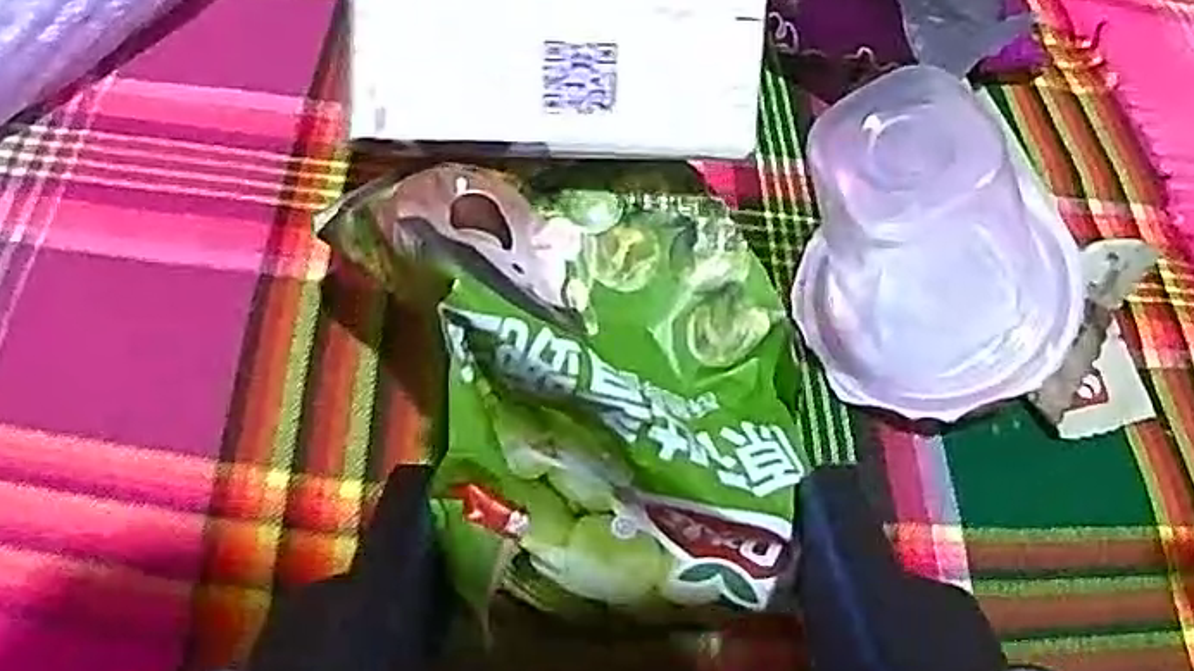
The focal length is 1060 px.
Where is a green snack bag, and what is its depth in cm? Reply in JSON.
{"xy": [618, 438], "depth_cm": 11.5}
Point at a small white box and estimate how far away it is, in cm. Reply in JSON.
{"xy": [559, 2], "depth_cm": 12.5}
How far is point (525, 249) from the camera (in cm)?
12.5
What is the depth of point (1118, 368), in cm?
17.3
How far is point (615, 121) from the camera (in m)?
0.128
